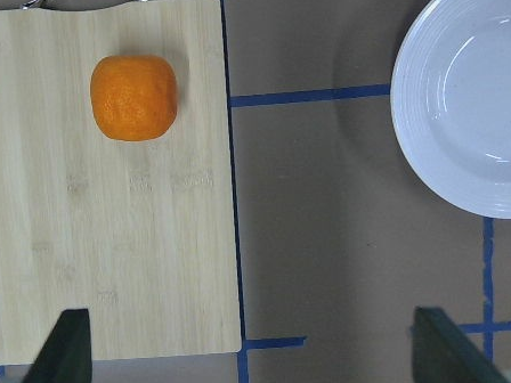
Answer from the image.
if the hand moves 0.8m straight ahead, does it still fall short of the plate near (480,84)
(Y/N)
N.

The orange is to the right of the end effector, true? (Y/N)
N.

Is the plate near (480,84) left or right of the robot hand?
Right.

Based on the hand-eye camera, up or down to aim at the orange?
Up.

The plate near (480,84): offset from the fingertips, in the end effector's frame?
Right 0.232m, up 0.064m and forward 0.325m.

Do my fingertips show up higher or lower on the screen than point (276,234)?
Lower.

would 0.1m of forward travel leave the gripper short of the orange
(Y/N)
Y.

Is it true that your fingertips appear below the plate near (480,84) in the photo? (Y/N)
Y.

